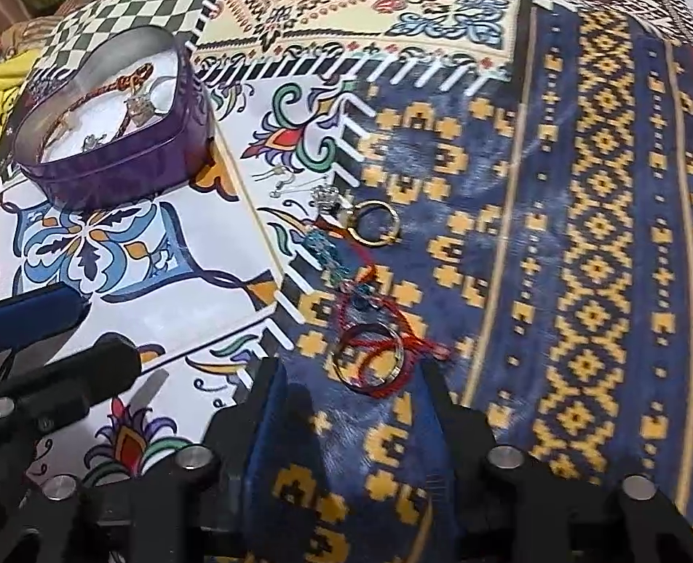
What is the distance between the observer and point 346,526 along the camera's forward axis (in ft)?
0.39

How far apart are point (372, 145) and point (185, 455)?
0.14 meters

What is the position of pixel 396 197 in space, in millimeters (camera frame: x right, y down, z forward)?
(19, -32, 168)

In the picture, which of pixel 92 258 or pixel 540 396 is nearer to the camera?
pixel 540 396

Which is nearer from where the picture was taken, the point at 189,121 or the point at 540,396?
the point at 540,396

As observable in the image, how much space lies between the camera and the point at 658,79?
14.7 cm

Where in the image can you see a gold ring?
(377,223)

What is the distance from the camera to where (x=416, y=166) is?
6.65 inches

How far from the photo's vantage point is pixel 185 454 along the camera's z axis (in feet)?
0.26

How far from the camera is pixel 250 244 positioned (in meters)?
0.17

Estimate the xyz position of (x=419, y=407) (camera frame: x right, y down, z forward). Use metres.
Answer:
(0.018, 0.031, 0.107)

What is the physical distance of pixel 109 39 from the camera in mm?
195

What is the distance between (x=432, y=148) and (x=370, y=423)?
105 millimetres

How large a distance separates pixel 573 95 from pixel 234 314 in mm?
158

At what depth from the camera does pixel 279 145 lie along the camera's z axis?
18.7 centimetres

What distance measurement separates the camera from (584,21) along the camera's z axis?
6.30 inches

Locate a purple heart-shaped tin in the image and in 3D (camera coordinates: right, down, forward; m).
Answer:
[117, 171], at (-0.096, -0.045, 0.168)

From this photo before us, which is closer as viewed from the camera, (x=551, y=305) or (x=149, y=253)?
(x=551, y=305)
